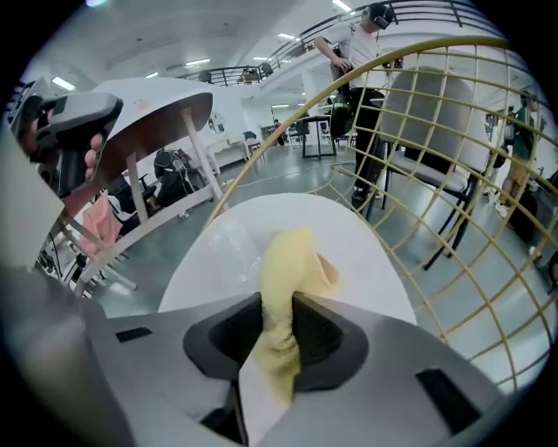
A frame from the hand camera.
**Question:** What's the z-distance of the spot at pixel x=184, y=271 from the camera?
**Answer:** Around 17 cm.

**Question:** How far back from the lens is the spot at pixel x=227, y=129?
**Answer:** Depth: 277 cm.

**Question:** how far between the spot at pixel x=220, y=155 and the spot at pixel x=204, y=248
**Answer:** 344 cm or so.

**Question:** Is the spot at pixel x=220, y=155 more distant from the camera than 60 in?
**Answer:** Yes

